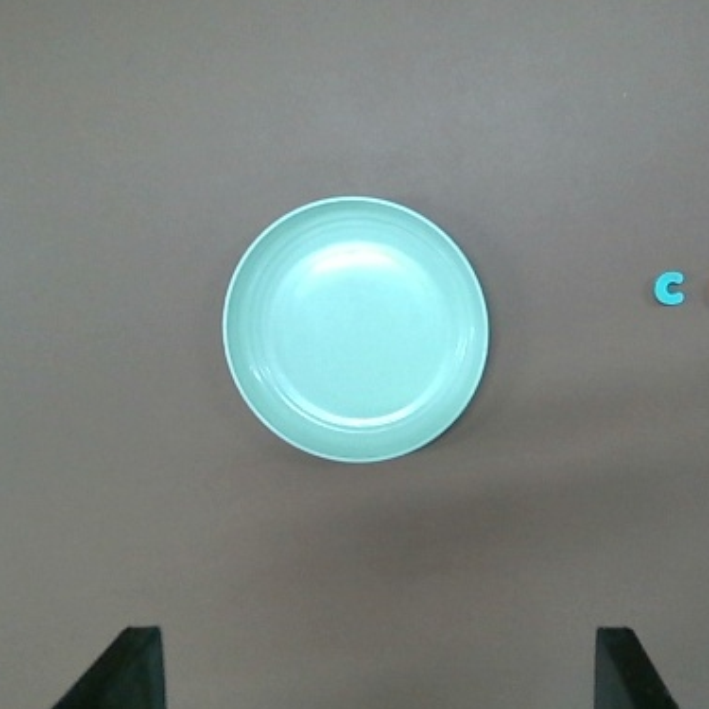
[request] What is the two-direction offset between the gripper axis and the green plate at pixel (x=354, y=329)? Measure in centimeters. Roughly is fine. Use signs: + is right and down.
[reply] [-5, -5]
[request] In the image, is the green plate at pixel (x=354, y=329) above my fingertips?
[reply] yes
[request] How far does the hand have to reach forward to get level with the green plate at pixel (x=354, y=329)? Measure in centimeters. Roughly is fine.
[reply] 40
